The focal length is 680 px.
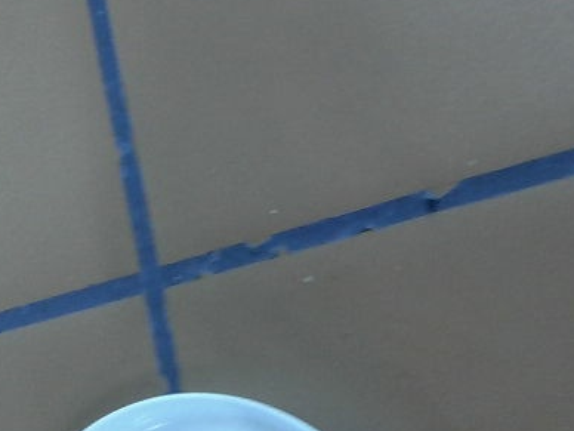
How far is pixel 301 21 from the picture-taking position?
29.3cm

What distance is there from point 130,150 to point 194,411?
0.392 ft

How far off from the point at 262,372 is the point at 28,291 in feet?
0.402

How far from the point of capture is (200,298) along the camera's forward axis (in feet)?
0.970

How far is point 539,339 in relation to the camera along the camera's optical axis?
24.6 centimetres

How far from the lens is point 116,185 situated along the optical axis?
0.317 meters

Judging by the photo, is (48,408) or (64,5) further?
(64,5)

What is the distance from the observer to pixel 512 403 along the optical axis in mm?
247

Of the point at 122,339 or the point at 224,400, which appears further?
the point at 122,339

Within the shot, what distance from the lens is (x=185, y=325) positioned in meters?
0.297

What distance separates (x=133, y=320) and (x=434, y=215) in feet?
0.456

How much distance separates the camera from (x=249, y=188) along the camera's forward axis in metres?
0.293

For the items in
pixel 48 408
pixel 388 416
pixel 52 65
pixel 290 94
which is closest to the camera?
pixel 388 416

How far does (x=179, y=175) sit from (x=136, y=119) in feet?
0.117

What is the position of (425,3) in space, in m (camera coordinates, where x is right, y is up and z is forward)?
(0.056, 0.086, 0.274)

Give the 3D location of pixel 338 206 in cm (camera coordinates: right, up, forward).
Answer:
(2.1, 0.4, 27.8)

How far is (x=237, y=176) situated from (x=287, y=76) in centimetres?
4.8

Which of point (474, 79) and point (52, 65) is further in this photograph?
point (52, 65)

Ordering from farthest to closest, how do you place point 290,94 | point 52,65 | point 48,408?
point 52,65 > point 48,408 > point 290,94

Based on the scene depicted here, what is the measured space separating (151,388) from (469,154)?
0.166m

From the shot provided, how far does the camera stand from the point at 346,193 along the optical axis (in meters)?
0.277

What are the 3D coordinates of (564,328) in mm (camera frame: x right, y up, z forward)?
(101, -41, 243)

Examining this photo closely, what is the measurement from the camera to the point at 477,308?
0.255 metres
